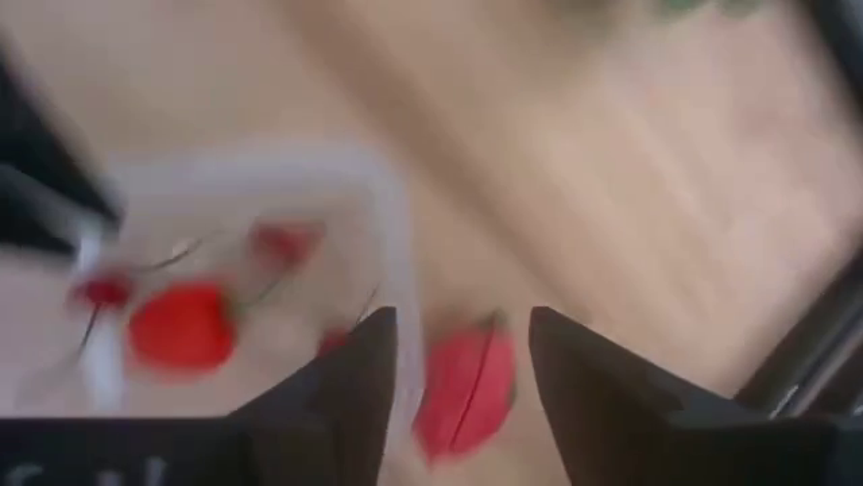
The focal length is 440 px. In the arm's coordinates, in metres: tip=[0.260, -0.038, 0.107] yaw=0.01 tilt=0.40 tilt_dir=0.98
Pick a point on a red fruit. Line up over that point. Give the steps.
Red fruit: at (181, 326)
Where the gripper would land: (395, 274)
Offset right in the image ≈ -0.092 m
Offset up in the image ≈ -0.016 m
Image right, in the arm's axes = (cos(yaw), sin(yaw)) = (cos(0.01), sin(0.01)) = (1.000, 0.010)
Image up, in the arm's axes = (-sin(yaw), cos(yaw)) = (-0.010, 1.000)
Move = offset right * image right + offset up * image up = -0.092 * (1.000, 0.010) + (-0.016) * (-0.010, 1.000) = (-0.092, -0.017) m
New position = tip + move = (0.260, -0.038) + (-0.092, -0.017) = (0.168, -0.055) m
Length of the move = sqrt((-0.092)^2 + (-0.017)^2) = 0.094 m
Already lined up (within 0.02 m)? 0.094 >= 0.02, so no
